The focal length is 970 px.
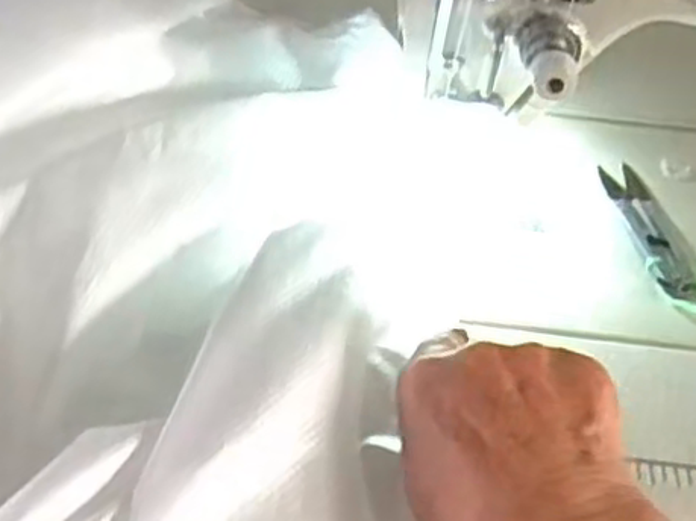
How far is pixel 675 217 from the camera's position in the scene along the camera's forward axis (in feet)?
1.60

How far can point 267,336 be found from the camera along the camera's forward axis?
34.7 centimetres

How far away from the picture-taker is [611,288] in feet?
1.47

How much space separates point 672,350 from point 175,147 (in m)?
0.24

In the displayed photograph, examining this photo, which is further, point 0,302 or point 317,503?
point 0,302

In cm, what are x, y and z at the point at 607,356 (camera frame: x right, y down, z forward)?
(11.3, 4.2, 41.8)

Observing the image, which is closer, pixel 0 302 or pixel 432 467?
pixel 432 467

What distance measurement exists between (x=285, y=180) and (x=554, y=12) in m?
0.14

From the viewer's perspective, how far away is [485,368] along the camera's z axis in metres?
0.33

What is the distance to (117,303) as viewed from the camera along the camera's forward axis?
38.0 cm

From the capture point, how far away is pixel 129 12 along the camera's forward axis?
47.2 centimetres

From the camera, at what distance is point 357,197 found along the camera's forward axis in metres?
0.46

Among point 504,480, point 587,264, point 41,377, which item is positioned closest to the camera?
point 504,480

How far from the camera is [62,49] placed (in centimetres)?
43.5

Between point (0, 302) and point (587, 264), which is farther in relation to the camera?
point (587, 264)

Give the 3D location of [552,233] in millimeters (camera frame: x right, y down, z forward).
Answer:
(100, -13, 472)

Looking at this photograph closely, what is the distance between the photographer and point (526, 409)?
0.32 meters

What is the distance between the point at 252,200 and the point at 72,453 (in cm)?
16.2

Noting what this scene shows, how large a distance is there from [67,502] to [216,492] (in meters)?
0.04

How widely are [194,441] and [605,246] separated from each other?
0.800 ft

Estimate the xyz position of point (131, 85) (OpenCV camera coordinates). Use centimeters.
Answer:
(-10.5, -8.4, 46.8)

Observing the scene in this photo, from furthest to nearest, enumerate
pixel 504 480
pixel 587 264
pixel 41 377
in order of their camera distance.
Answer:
1. pixel 587 264
2. pixel 41 377
3. pixel 504 480

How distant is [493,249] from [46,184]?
8.03 inches
